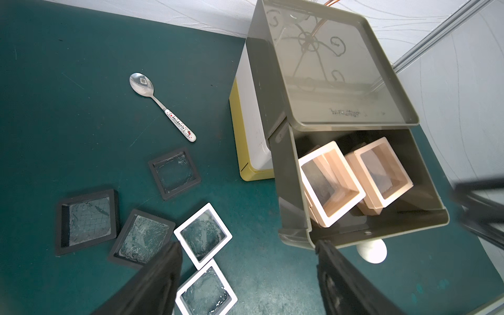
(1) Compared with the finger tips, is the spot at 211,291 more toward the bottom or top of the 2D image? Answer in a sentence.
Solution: The spot at 211,291 is closer to the bottom edge than the finger tips.
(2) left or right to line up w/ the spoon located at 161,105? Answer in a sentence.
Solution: Horizontally, the spoon located at 161,105 is offset from the gripper to the left.
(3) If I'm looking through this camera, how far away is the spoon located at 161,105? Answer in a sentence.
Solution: As far as I can tell, the spoon located at 161,105 is 14.0 inches from the camera.
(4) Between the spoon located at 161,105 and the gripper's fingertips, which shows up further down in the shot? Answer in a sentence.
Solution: In the shot, the gripper's fingertips appear further down.
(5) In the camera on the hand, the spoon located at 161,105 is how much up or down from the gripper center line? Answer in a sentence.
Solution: In the wrist view, the vertical jog that puts the tool tip in line with the spoon located at 161,105 is 0.3 inches up.
